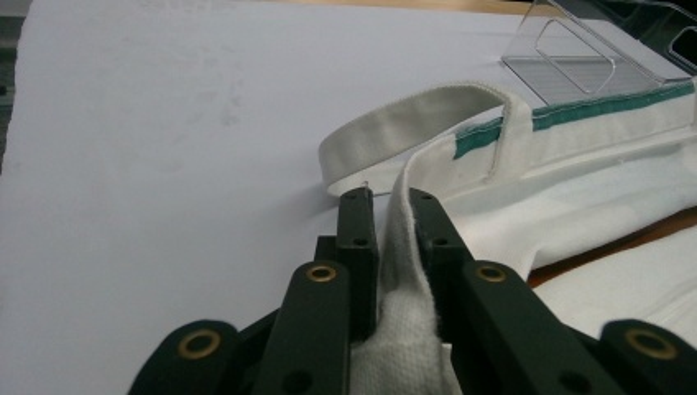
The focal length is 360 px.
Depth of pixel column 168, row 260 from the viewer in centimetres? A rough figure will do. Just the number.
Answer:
17
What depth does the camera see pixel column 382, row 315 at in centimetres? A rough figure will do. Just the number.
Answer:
8
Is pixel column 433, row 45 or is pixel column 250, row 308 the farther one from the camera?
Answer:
pixel column 433, row 45
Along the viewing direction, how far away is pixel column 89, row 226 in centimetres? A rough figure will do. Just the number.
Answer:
17
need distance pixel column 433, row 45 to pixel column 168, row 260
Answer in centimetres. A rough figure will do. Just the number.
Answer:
34
